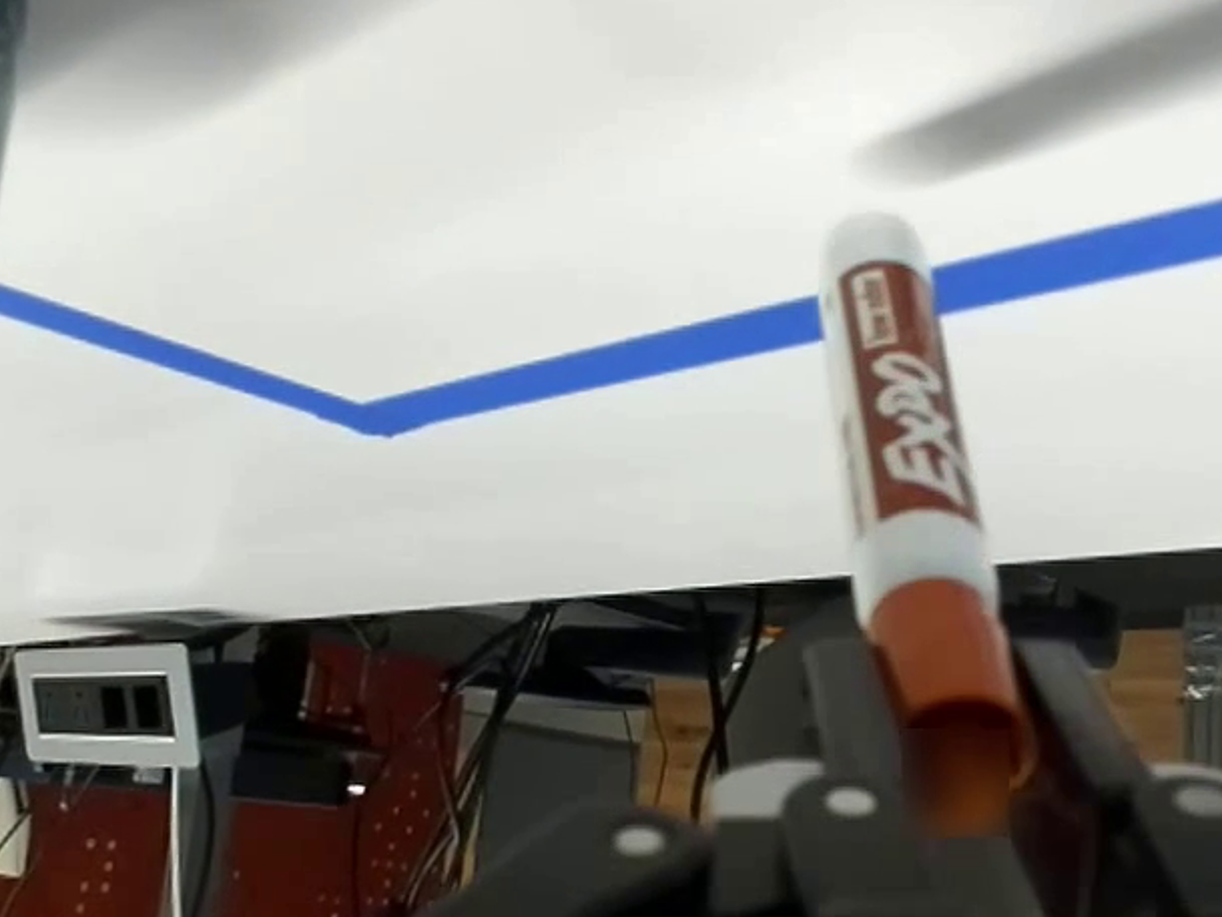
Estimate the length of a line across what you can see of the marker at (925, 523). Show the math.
Real size ≈ 1.5 cm
Endpoints: (856, 538), (978, 512)
Size in pixels = √((978 - 856)² + (538 - 512)²) = 125 px
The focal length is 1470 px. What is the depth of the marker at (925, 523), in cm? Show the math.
Distance = focal length · real size / size in pixels = 1470 · 1.5 / 125 = 17.6 cm
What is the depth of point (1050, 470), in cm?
43.6
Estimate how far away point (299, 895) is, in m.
4.29
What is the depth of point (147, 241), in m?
0.32
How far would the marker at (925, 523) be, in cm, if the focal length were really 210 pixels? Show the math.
Distance = focal length · real size / size in pixels = 210 · 1.5 / 125 = 2.5 cm
